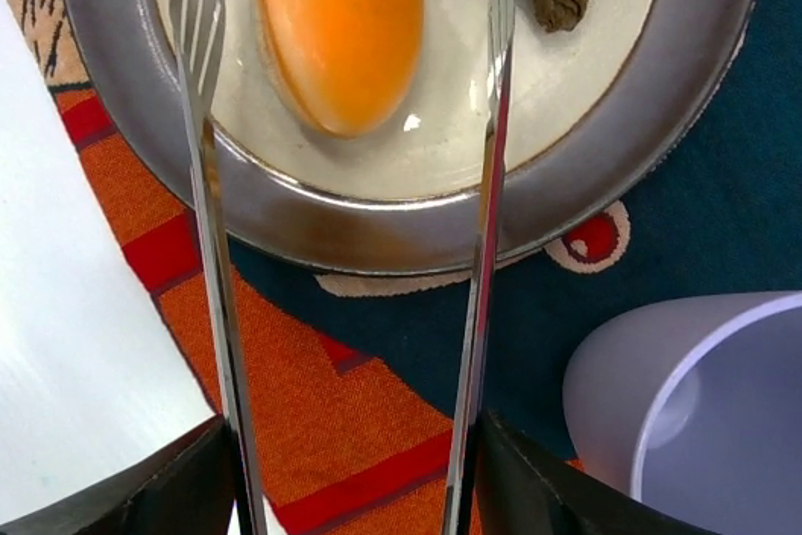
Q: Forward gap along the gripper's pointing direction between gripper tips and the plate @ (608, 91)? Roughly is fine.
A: 4 inches
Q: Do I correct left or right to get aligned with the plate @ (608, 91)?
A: right
